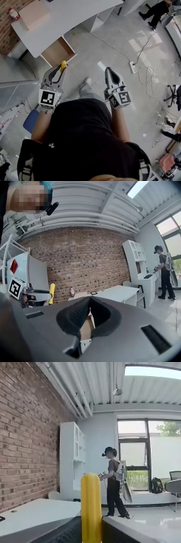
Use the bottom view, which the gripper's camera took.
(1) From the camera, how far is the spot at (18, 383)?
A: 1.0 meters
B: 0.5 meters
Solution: A: 1.0 meters
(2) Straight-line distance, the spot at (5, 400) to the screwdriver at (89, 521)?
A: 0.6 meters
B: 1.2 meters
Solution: B: 1.2 meters
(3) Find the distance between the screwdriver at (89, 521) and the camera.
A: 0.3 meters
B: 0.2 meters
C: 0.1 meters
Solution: C: 0.1 meters
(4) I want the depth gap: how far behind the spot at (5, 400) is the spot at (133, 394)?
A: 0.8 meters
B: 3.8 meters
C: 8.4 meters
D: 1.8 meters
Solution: D: 1.8 meters
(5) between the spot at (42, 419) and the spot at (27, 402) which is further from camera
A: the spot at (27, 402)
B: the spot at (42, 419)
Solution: B: the spot at (42, 419)
